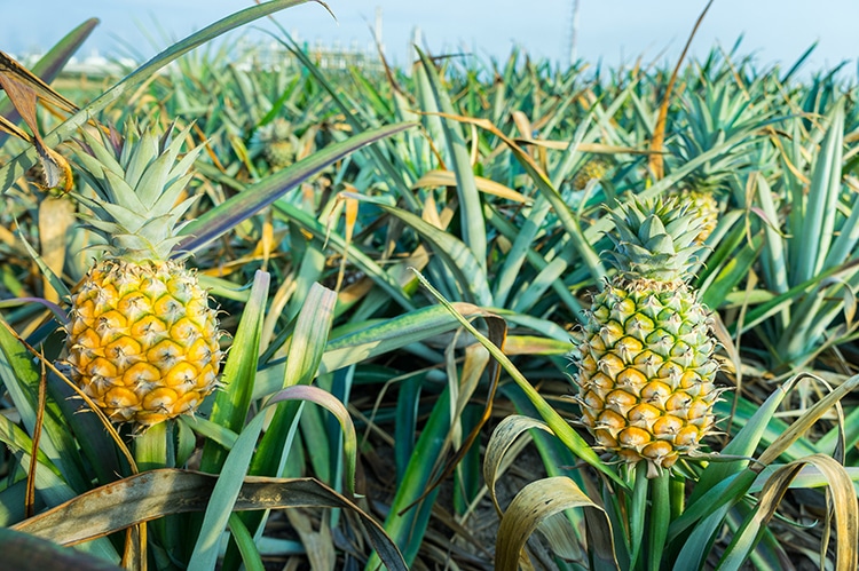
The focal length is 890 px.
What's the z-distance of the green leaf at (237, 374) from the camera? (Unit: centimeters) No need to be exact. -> 80 centimeters
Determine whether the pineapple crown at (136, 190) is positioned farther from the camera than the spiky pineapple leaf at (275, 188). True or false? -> false
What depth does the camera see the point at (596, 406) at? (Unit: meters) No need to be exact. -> 0.72 meters
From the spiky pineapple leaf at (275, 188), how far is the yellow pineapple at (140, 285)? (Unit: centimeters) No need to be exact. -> 27 centimeters
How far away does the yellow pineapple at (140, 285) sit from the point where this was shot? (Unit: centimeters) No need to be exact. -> 71 centimeters
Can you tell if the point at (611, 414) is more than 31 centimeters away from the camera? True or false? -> true
